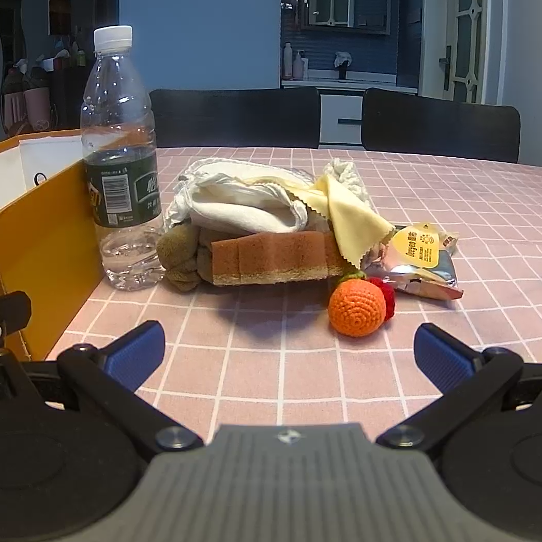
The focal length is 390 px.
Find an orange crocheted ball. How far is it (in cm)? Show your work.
Location: (357, 309)
Endpoints: (328, 302), (385, 314)
Apparent size = √((385 − 328)² + (314 − 302)²) = 58 px
Physical size ≈ 4.1 cm
Depth = focal length × physical size ÷ apparent size = 390 × 4.1 ÷ 58 = 27.6 cm
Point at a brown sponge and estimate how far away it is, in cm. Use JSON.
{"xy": [276, 257], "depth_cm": 24.9}
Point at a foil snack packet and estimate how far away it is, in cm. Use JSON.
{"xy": [421, 267], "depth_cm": 32.6}
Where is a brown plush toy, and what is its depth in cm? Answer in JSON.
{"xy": [181, 257], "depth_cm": 31.2}
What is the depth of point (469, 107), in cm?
84.2
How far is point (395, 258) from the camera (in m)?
0.33
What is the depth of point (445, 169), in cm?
70.5
